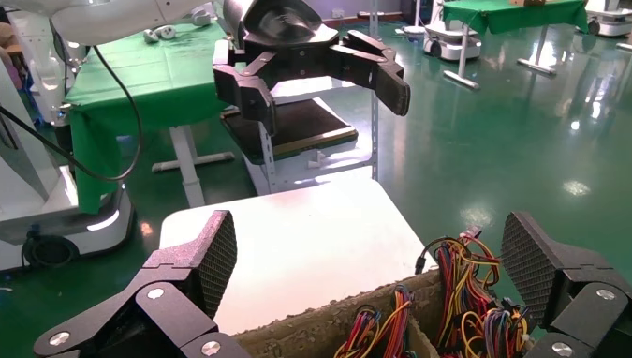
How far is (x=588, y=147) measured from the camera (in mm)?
2428

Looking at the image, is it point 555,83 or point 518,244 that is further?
point 555,83

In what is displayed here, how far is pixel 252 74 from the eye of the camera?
0.31 meters

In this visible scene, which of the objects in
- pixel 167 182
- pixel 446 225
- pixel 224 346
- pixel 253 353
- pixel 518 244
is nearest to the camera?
pixel 224 346

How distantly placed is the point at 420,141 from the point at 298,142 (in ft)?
3.54

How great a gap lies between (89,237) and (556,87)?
137.18 inches

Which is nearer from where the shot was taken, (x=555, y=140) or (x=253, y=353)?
(x=253, y=353)

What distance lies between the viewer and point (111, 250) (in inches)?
80.51

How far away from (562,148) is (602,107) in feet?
2.80

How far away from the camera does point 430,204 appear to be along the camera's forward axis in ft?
6.68

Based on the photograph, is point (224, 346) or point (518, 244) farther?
point (518, 244)

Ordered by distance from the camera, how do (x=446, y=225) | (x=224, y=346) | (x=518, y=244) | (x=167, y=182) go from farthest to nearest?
(x=167, y=182) > (x=446, y=225) > (x=518, y=244) > (x=224, y=346)

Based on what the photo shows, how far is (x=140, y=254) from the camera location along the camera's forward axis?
6.610 ft

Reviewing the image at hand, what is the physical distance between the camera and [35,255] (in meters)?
1.90

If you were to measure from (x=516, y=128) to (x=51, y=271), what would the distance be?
2795 millimetres

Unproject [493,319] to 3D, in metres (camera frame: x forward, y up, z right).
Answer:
(0.345, -0.124, 0.157)

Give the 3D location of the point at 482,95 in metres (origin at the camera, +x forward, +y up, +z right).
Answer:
(3.245, 0.677, 1.348)

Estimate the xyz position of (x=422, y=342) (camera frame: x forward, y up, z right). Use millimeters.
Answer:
(406, -168, 110)

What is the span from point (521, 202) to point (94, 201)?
187.3 cm

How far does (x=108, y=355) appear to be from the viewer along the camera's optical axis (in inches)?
3.52

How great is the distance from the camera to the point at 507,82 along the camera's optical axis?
3459mm

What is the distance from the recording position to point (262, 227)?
38.12 inches

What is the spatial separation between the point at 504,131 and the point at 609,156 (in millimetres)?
629
